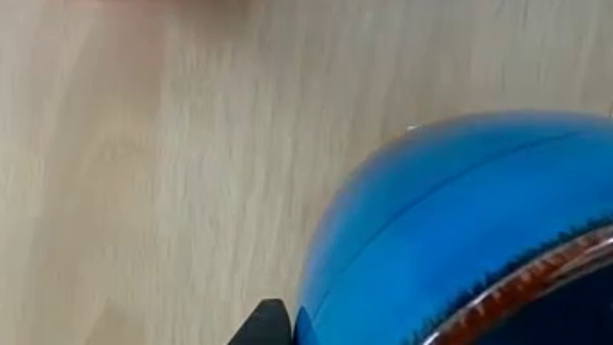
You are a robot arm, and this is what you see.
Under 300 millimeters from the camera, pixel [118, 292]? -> yep
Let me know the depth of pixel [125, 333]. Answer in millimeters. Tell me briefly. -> Relative to the camera, pixel [125, 333] sits at a depth of 174 millimeters.
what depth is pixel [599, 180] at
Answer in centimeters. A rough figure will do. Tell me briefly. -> The depth of pixel [599, 180] is 7 centimeters.
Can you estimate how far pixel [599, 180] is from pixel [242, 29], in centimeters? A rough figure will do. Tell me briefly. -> In the real scene, pixel [242, 29] and pixel [599, 180] are separated by 12 centimeters, point to point.
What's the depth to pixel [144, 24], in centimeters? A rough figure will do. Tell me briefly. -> In this image, the depth of pixel [144, 24] is roughly 16 centimeters.
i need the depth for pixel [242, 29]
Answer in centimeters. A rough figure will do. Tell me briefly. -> Pixel [242, 29] lies at roughly 17 centimeters from the camera.
